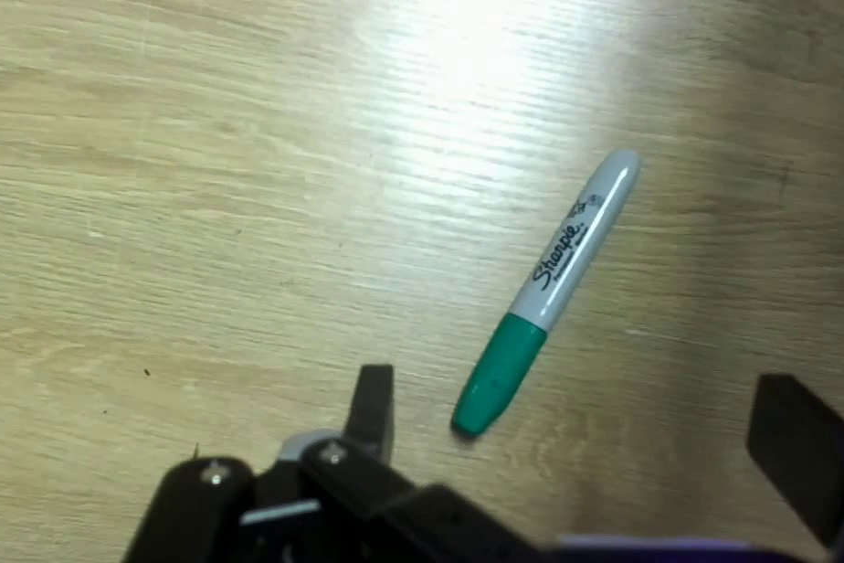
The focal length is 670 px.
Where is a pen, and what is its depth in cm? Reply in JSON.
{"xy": [548, 289], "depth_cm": 27.8}
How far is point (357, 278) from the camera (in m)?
0.289
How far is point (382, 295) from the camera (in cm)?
28.9
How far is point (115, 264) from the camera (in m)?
0.286
